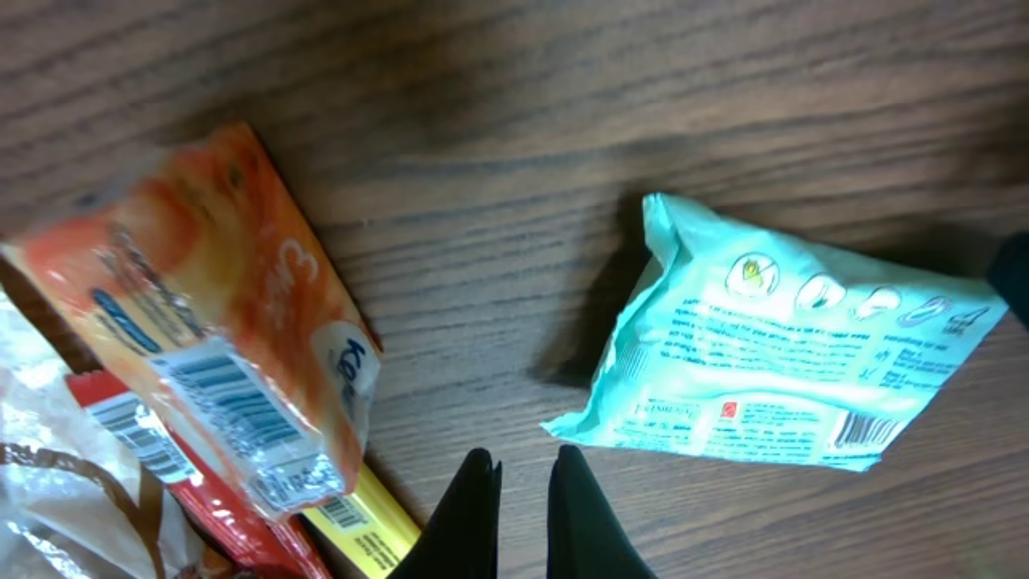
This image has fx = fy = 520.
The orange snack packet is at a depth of 8.5 cm.
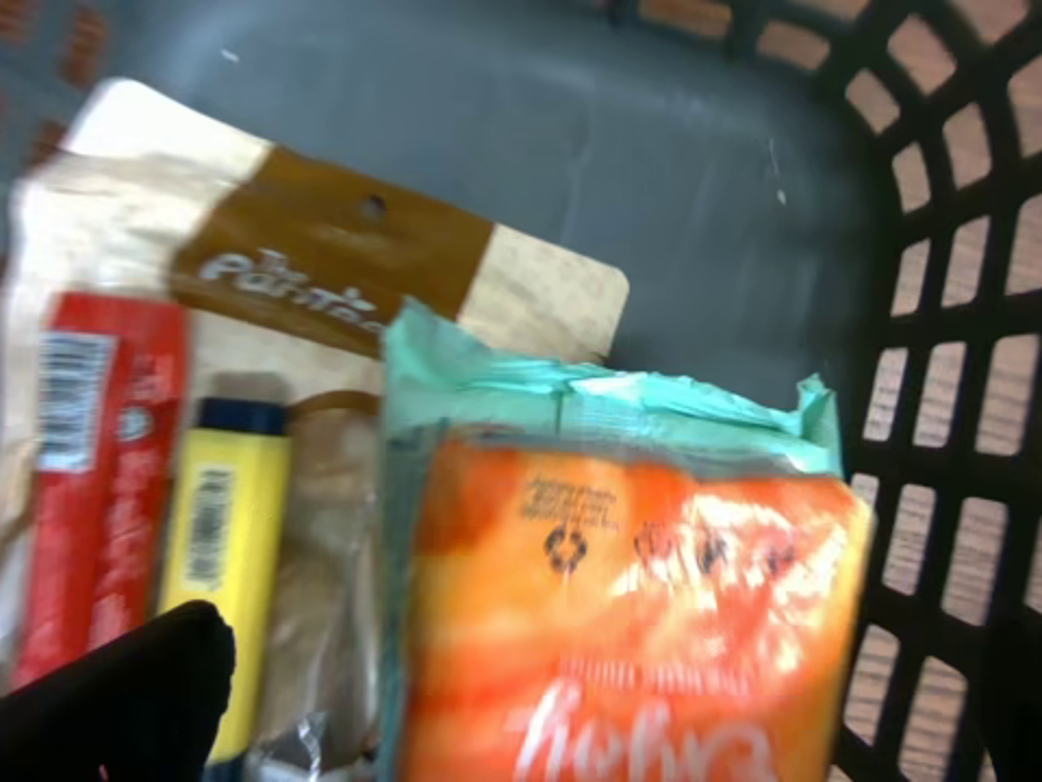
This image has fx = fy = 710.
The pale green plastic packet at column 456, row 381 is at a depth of 11.0 cm.
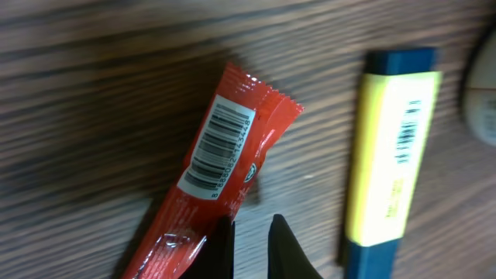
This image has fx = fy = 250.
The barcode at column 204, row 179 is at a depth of 8.4 cm.
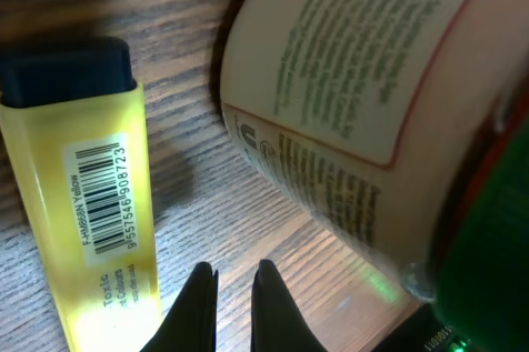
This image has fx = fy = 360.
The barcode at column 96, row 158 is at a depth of 6.9 cm.
